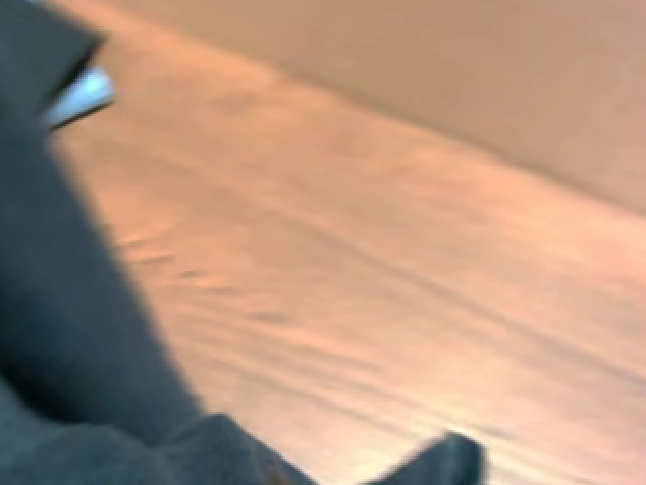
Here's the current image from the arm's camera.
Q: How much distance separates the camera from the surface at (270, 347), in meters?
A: Approx. 0.52m
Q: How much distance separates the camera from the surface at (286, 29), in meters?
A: Approx. 0.66m
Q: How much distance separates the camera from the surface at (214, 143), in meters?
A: Approx. 0.63m
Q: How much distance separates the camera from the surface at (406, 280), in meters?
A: Approx. 0.56m
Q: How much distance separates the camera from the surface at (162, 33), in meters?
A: Approx. 0.72m
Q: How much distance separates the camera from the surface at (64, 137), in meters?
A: Approx. 0.62m
